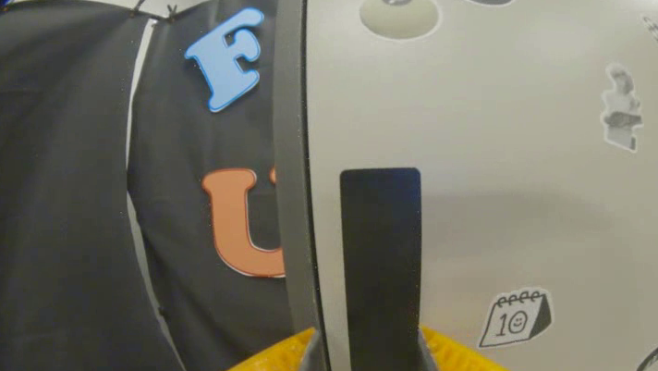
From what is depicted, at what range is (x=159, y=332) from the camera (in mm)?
743

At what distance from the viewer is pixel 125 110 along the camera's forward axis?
2.507 ft

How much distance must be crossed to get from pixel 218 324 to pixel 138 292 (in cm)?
28.8

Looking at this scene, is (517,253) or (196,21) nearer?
(517,253)

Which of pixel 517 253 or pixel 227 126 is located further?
pixel 227 126

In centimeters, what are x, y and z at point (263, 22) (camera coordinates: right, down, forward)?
(-21.9, -59.8, 79.2)

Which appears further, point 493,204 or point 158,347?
point 158,347

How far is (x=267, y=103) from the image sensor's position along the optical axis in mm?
756

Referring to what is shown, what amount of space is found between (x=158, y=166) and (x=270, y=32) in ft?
1.853

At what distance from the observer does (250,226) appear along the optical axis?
2.360ft

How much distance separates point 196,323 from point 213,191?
1.554 ft

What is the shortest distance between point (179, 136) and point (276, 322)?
2.161 feet

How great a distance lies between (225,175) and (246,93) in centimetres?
26.4

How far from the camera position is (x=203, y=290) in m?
0.744

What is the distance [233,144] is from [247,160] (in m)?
0.070

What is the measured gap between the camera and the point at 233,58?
0.797m

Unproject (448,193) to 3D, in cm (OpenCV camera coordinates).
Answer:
(7.0, 0.5, 16.6)

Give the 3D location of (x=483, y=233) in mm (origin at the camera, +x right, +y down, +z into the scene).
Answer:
(94, 32, 162)

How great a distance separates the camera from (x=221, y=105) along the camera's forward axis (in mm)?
784

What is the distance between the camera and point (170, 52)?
84.7 centimetres

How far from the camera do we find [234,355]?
2.379 ft
